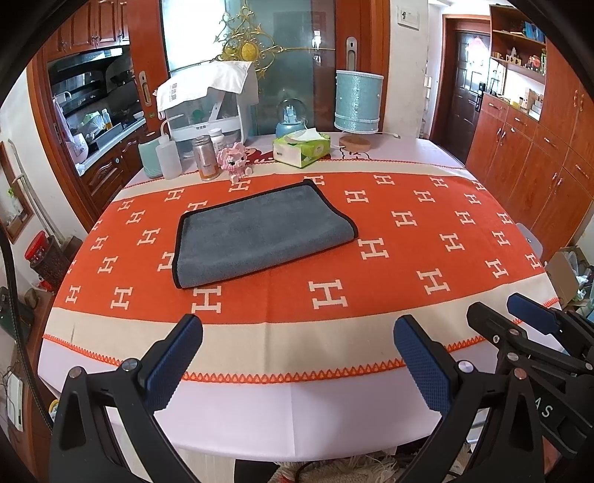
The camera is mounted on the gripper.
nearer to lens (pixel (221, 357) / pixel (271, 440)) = Pixel (271, 440)
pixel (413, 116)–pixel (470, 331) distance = 821 millimeters
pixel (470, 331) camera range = 250 millimeters
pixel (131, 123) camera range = 1392 millimeters
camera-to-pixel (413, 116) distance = 700 millimeters
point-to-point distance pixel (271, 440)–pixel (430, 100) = 3609 millimeters
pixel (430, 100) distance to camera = 2230 millimeters
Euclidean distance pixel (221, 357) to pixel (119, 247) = 353 millimeters
